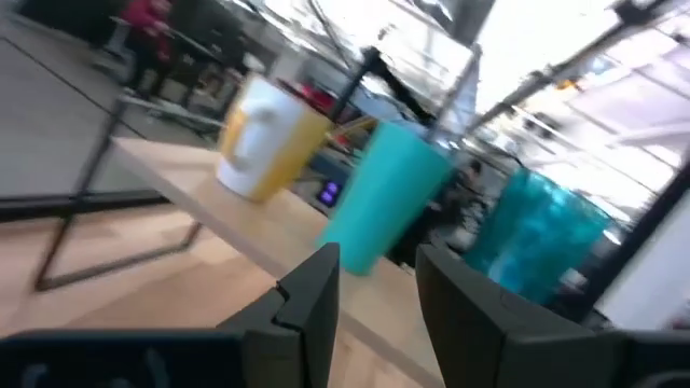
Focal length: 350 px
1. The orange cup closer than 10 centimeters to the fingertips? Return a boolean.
False
